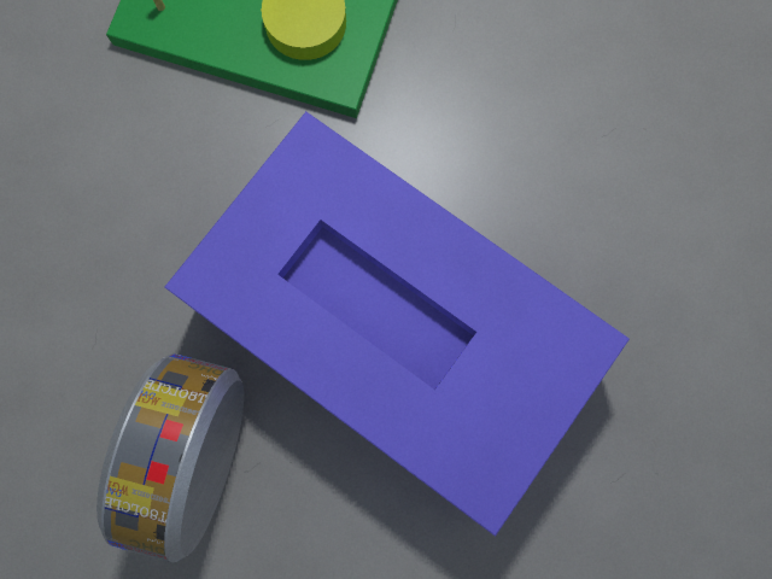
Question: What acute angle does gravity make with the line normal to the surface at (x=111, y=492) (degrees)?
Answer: Approx. 24 degrees

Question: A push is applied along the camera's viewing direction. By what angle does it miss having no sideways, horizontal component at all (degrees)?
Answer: Approx. 11 degrees

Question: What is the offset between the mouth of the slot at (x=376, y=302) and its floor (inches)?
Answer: Approx. 0.5 inches

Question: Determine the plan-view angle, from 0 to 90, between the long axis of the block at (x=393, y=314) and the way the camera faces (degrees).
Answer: Approx. 55 degrees

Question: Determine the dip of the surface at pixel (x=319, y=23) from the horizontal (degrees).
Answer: Approx. 0 degrees

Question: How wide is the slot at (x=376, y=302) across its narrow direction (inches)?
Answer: Approx. 1.2 inches

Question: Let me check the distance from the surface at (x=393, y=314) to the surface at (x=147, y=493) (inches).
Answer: Approx. 5.0 inches

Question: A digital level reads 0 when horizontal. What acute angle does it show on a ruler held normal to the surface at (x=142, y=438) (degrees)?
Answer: Approx. 83 degrees

